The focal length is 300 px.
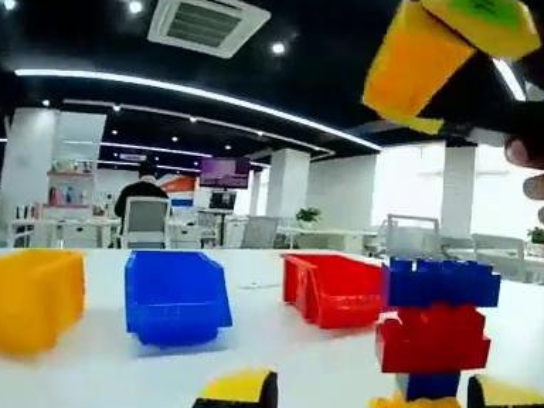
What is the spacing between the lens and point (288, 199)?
5.892m

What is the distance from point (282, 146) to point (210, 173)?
2854mm

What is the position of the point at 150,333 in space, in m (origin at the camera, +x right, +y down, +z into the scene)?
(-0.132, 0.122, 0.267)

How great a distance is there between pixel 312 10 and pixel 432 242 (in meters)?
2.351

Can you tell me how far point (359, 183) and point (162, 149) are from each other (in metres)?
4.293

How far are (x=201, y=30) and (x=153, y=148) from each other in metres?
4.426

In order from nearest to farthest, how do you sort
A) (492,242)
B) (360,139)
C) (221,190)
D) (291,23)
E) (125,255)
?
(125,255)
(492,242)
(291,23)
(221,190)
(360,139)

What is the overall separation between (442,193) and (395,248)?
287.5cm

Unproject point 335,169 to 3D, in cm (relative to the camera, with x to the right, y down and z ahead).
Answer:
(125.1, -70.5, 592.6)

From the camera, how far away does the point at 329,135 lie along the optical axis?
5619 mm

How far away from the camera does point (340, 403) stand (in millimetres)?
188

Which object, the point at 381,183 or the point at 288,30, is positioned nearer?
the point at 288,30

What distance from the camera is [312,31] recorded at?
2714 mm

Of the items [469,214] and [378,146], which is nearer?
[469,214]

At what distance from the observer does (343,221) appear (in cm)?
552.2

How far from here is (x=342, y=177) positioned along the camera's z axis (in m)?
5.753

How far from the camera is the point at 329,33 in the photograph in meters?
2.694

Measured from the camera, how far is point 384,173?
5184mm

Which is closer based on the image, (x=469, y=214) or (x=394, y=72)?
(x=394, y=72)

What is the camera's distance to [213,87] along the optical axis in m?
4.059

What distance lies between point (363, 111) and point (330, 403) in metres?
4.808

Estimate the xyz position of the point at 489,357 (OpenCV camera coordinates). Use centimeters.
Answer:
(22.8, 16.9, 23.0)

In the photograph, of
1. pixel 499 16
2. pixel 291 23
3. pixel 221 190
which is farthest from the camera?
pixel 221 190
